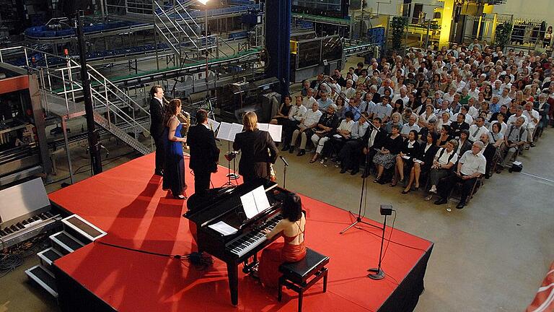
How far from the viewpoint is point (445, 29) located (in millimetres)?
20562

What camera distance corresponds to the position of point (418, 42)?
21.5m

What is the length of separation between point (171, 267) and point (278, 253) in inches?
58.1

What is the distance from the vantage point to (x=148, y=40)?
60.8ft

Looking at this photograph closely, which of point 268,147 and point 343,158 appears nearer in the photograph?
point 268,147

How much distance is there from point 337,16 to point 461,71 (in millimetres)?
6994

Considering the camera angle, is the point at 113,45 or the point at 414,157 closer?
the point at 414,157

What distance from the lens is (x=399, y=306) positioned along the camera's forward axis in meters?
5.29

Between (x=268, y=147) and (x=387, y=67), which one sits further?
(x=387, y=67)

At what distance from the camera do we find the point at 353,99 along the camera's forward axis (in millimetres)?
10508

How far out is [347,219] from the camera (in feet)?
21.5

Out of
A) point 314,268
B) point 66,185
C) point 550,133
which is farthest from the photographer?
point 550,133

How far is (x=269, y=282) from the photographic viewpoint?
16.3ft

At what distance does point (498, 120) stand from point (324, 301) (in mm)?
5967

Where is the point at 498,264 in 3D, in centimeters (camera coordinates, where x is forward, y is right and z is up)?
(646, 307, -150)

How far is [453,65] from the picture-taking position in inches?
524

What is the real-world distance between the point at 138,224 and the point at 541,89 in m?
11.1

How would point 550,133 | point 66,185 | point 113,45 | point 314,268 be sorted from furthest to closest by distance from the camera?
point 113,45 > point 550,133 > point 66,185 > point 314,268

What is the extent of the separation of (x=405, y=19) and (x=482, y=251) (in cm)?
1336

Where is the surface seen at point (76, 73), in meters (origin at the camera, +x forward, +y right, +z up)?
(11.97, -5.14, 2.12)

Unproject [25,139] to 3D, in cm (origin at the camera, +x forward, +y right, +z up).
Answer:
(814, -439, 30)

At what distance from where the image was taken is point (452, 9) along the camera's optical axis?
20.4 metres

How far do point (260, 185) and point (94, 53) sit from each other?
9934 mm
